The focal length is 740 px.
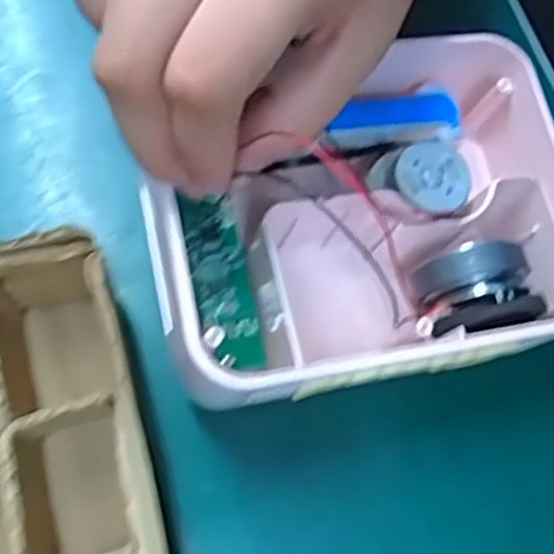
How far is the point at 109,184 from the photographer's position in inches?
10.13

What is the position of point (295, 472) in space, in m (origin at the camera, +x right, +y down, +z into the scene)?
(0.006, 0.062, 0.241)

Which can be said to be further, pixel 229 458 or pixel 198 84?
pixel 229 458

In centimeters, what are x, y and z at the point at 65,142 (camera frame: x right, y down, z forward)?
(-7.6, -4.8, 26.0)

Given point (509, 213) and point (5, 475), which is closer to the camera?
point (5, 475)

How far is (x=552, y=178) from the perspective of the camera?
24.3cm

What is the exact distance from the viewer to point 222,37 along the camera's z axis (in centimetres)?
15.2

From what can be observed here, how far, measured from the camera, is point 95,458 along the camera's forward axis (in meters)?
0.22

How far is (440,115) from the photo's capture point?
0.24 metres

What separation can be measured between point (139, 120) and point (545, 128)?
14.2 cm

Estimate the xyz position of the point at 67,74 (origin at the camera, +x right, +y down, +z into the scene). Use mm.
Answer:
(-77, -75, 269)

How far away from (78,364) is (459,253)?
0.12 m

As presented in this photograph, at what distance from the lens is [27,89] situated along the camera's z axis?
26.5 cm

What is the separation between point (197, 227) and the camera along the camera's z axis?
0.22 m

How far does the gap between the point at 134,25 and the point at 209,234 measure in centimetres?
7.7

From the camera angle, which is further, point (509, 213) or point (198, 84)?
point (509, 213)

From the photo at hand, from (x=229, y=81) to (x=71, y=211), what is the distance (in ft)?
0.39

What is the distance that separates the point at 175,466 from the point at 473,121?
6.21 inches

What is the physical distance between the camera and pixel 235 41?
0.500ft

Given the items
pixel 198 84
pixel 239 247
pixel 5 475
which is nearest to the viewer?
pixel 198 84

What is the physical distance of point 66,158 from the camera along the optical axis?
259mm

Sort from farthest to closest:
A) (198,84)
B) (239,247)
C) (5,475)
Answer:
(239,247)
(5,475)
(198,84)

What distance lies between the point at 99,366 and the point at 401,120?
0.412 feet
